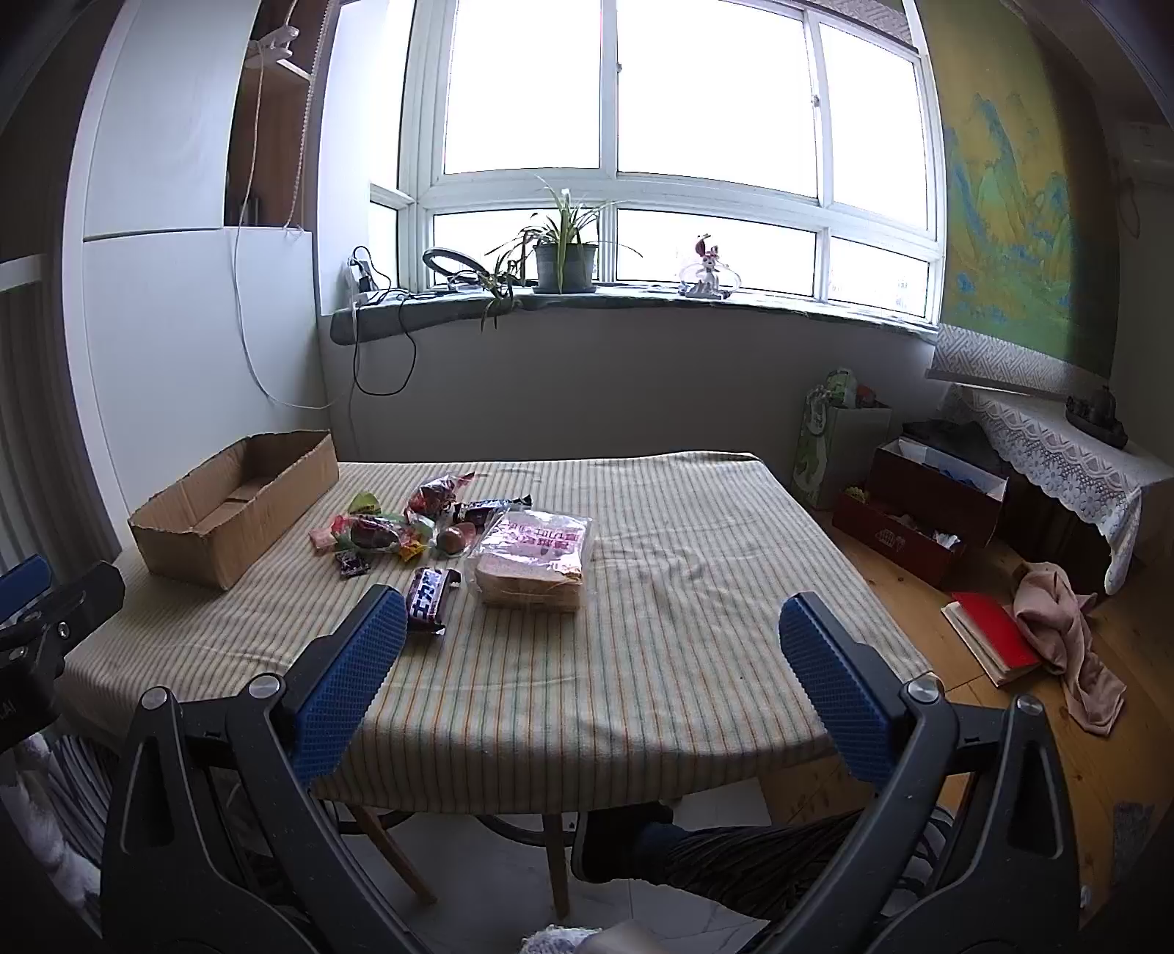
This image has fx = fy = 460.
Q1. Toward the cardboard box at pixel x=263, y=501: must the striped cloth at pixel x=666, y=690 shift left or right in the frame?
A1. Left.

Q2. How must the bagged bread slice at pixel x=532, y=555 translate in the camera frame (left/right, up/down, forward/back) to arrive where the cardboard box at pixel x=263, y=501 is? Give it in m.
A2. Left: 0.28 meters, up: 0.03 meters, forward: 0.02 meters.

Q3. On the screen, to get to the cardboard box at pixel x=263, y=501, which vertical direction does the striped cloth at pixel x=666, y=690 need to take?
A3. Up.

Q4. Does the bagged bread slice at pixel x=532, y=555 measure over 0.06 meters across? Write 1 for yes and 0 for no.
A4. 1

